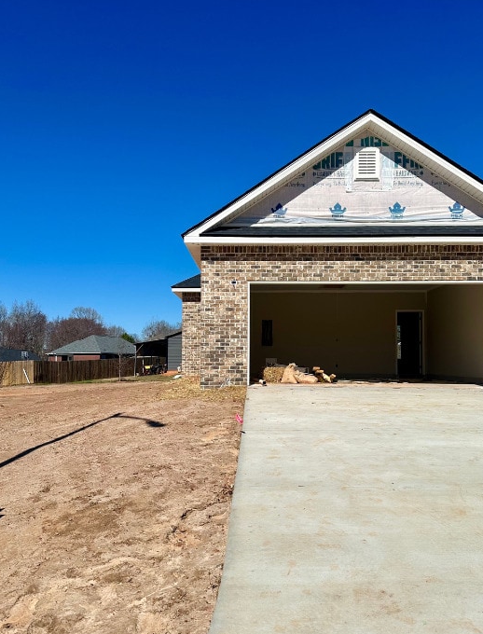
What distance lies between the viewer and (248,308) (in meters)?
12.7

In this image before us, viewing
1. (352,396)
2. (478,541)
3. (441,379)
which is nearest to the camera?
(478,541)

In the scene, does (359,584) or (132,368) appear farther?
(132,368)

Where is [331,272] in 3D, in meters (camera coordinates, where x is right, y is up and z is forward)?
(2.27, 1.11, 12.61)

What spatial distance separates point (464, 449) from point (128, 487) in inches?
157

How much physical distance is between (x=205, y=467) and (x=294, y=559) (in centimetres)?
238

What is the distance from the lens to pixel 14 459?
662 cm

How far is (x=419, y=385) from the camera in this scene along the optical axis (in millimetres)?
13328

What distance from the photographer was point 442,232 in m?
12.4

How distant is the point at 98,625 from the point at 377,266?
1112 centimetres

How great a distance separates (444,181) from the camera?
43.0ft

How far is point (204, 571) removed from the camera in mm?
3248

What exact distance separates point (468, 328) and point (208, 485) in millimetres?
11656

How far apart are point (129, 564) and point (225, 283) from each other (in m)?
9.62

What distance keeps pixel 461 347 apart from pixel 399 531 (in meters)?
12.5

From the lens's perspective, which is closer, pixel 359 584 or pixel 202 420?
pixel 359 584

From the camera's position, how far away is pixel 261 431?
7212 mm

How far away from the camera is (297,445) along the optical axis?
6.31 meters

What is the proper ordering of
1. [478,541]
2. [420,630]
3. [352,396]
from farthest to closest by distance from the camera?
1. [352,396]
2. [478,541]
3. [420,630]

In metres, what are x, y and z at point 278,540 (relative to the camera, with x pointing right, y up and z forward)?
(0.27, -1.63, 3.57)

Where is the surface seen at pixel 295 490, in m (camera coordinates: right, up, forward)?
(0.50, -1.63, 4.61)

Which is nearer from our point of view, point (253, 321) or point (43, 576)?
point (43, 576)

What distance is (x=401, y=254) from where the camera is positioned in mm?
12544
